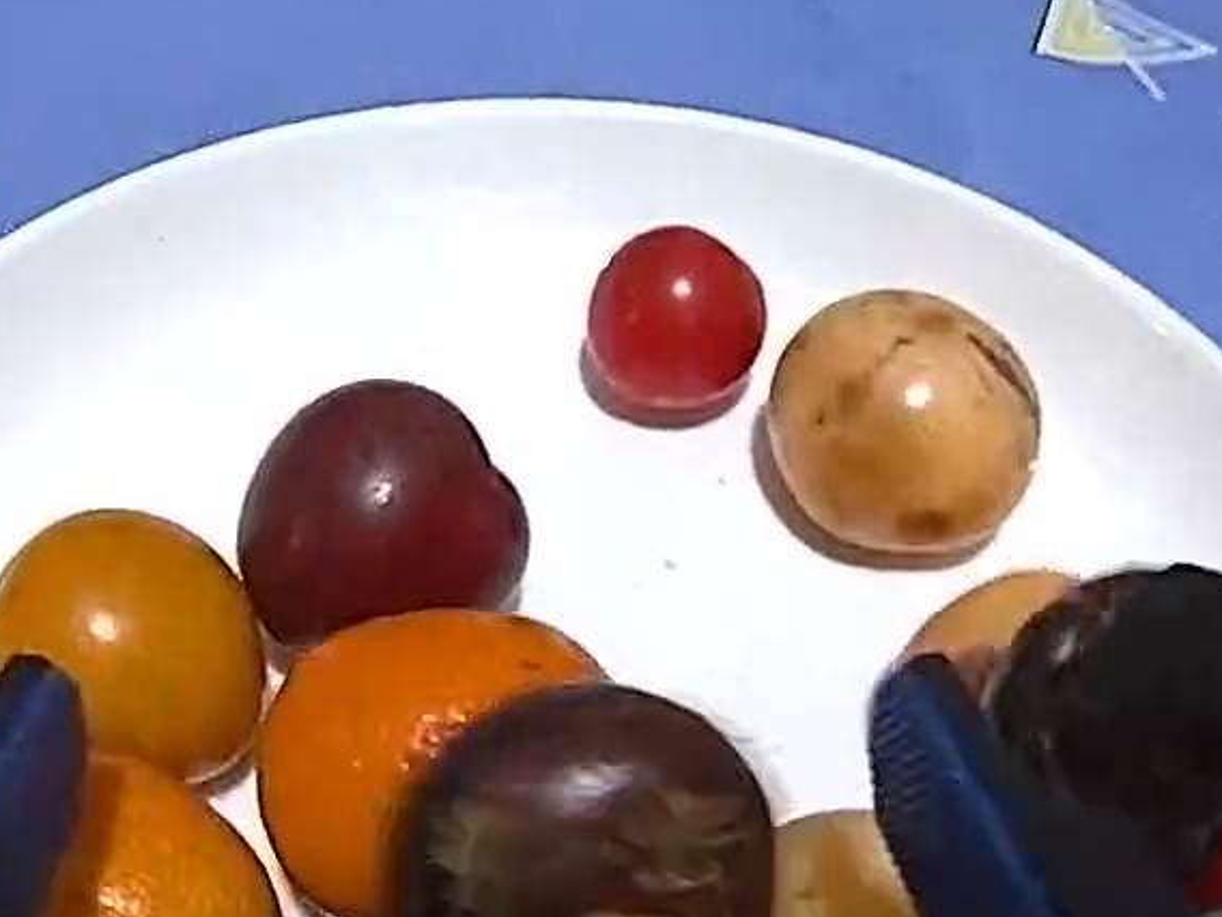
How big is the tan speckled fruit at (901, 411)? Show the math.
Real size ≈ 4.2 cm
Opposite edges: (890, 565), (911, 290)
Size in pixels = √((911 - 890)² + (565 - 290)²) = 276 px
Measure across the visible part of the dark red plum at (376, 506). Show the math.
Real size ≈ 3.7 cm
Opposite edges: (238, 535), (508, 479)
Size in pixels = √((508 - 238)² + (535 - 479)²) = 276 px
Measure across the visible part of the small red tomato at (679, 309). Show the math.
Real size ≈ 3.4 cm
Opposite edges: (641, 427), (705, 233)
Size in pixels = √((705 - 641)² + (427 - 233)²) = 204 px
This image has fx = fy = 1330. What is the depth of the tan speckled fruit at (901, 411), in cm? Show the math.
Depth = focal length × real size / size in pixels = 1330 × 4.2 / 276 = 20.2 cm
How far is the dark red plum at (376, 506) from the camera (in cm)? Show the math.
Depth = focal length × real size / size in pixels = 1330 × 3.7 / 276 = 17.8 cm
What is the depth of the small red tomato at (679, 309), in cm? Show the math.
Depth = focal length × real size / size in pixels = 1330 × 3.4 / 204 = 22.2 cm
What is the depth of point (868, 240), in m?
0.231
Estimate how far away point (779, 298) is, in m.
0.233
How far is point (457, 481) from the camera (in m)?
0.174
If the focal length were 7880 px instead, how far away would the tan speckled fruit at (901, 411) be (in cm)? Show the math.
Depth = focal length × real size / size in pixels = 7880 × 4.2 / 276 = 119.9 cm
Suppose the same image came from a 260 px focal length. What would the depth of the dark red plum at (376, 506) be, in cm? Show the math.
Depth = focal length × real size / size in pixels = 260 × 3.7 / 276 = 3.5 cm
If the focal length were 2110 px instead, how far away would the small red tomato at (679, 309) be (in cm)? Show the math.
Depth = focal length × real size / size in pixels = 2110 × 3.4 / 204 = 35.2 cm
